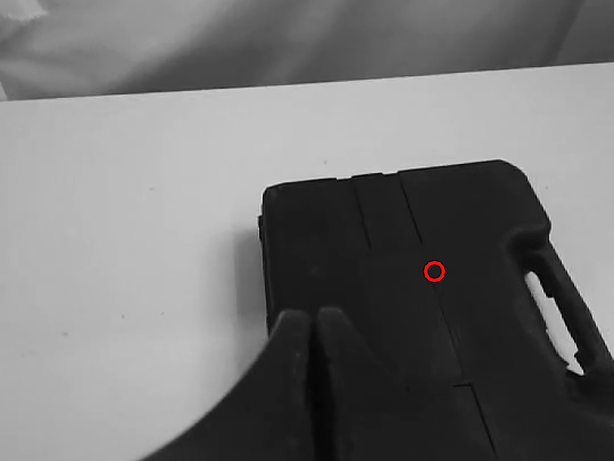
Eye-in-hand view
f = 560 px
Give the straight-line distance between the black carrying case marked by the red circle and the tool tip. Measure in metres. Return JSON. {"value_m": 0.28}
